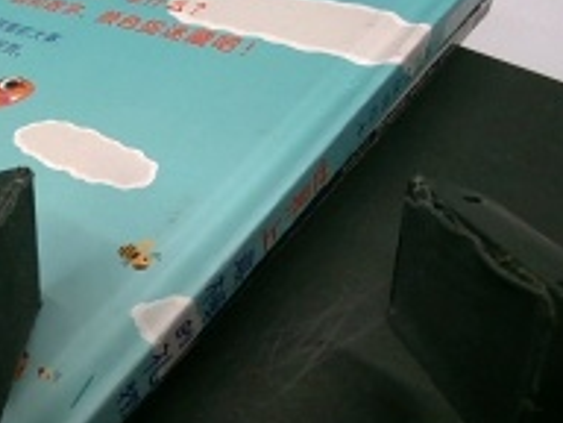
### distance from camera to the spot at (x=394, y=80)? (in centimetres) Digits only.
14.5

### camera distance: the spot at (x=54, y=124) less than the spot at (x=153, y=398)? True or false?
false

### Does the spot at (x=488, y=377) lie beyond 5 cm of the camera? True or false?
true

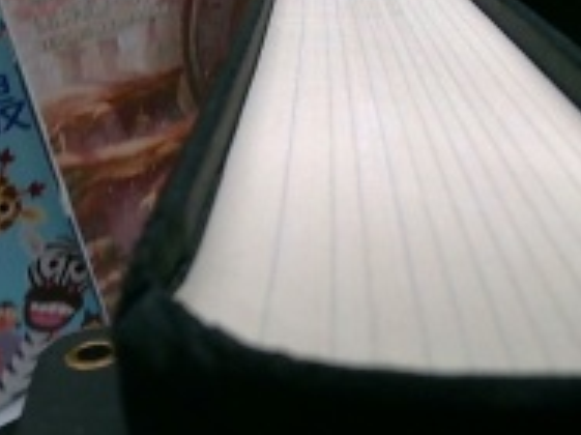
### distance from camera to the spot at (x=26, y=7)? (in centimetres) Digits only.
24.7

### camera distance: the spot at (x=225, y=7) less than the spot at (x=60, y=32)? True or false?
false

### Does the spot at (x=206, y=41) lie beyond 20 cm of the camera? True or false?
true

